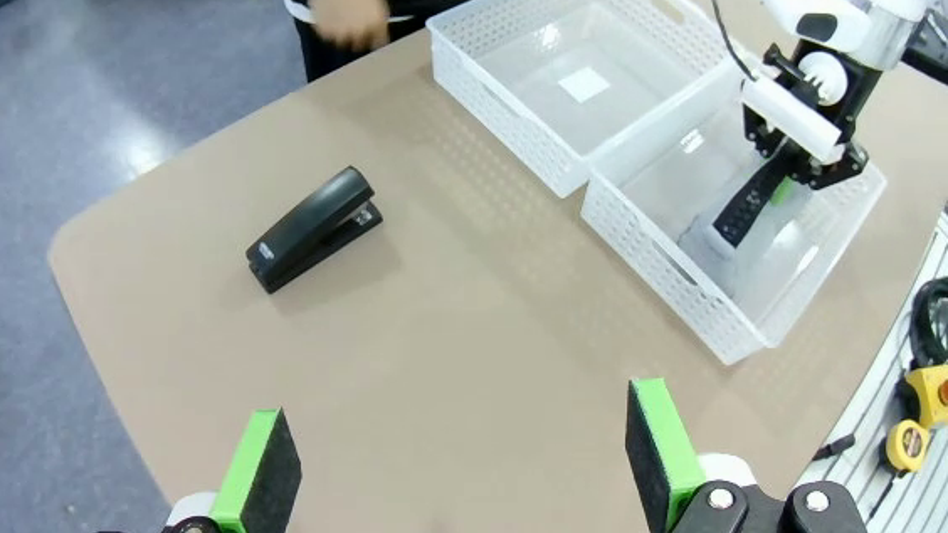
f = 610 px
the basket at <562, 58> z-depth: 65.6 centimetres
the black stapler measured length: 11.5 centimetres
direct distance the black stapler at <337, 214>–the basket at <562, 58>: 34.3 centimetres
